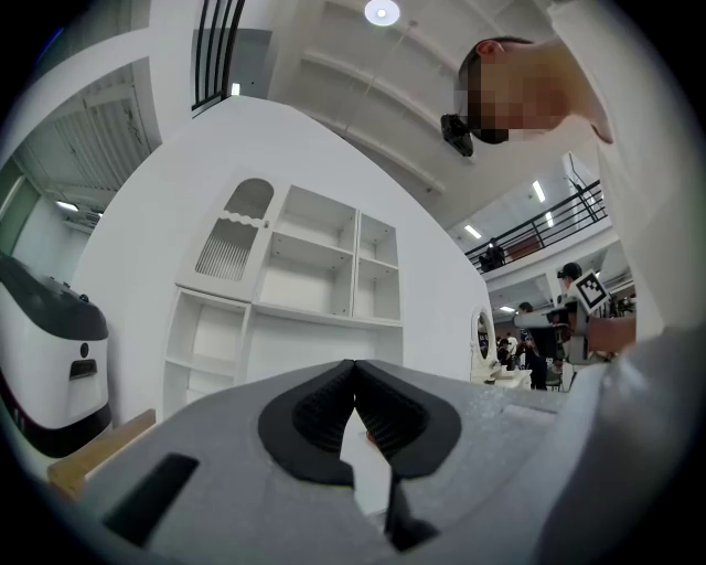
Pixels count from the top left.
Is point (439, 142) at less than 7 feet from the camera? (yes/no)
No
Point (457, 181) farther than point (452, 331) by? Roughly is fine.
11 feet
Measure how far point (457, 181) and point (452, 331) are from each other. Roughly is fine.
19 feet
So how far away from us is point (222, 355) in this picture? Roughly is fine.
2 feet
In three-dimensional space, how far apart are point (214, 332) and point (439, 142)? Roughly is fine.
21 feet
